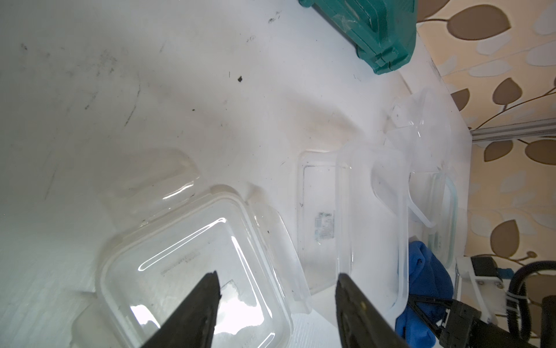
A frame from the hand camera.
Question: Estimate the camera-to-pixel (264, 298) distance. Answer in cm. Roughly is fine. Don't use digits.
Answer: Twenty centimetres.

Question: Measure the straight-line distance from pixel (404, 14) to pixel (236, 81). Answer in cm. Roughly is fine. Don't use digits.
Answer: Twenty-seven centimetres.

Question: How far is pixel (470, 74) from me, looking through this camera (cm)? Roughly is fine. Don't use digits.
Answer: Fifty-two centimetres.

